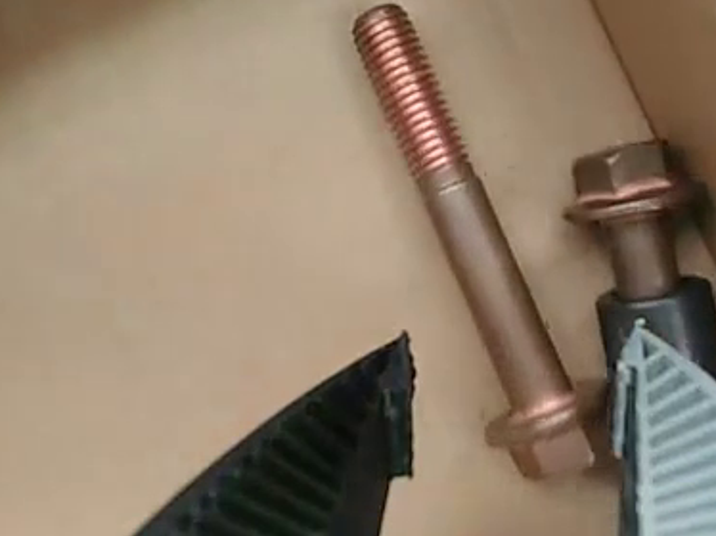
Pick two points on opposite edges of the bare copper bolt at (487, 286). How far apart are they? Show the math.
True size: about 7.9 cm
Edge pixels: (393, 5), (551, 474)
Size in the image = sqrt((551 - 393)^2 + (474 - 5)^2) = 495 px
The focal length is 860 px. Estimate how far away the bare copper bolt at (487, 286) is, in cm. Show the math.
Depth = focal length * true size / size in the image = 860 * 7.9 / 495 = 13.7 cm
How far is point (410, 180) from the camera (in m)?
0.147
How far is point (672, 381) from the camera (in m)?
0.116
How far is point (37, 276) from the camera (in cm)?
14.7
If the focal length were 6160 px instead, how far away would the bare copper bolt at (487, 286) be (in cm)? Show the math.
Depth = focal length * true size / size in the image = 6160 * 7.9 / 495 = 98.3 cm
